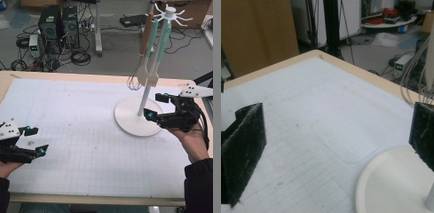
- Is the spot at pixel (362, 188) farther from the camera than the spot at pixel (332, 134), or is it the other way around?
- The spot at pixel (332, 134).
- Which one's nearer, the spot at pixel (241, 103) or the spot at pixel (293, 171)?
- The spot at pixel (293, 171).
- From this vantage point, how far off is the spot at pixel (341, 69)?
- 641 millimeters.
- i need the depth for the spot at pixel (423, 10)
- 2944 millimeters.
